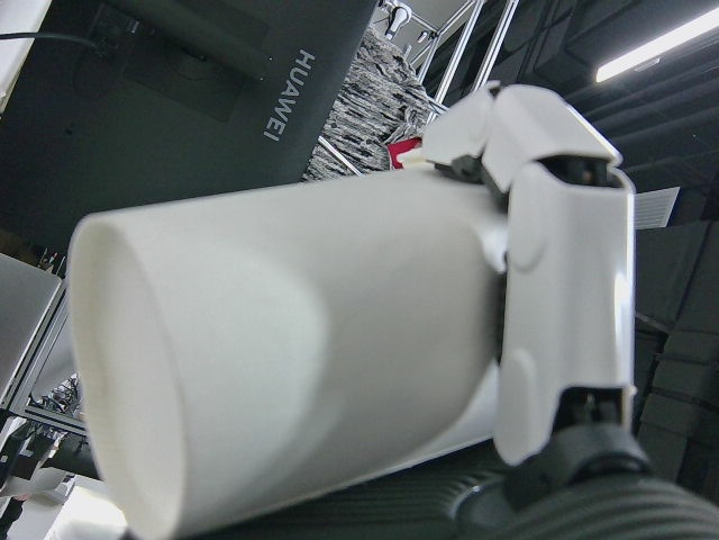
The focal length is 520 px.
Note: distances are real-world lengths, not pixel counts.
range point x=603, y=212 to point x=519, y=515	62 millimetres
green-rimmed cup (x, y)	can't see any green-rimmed cup
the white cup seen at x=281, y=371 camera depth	100 millimetres
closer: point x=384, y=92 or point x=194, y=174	point x=194, y=174
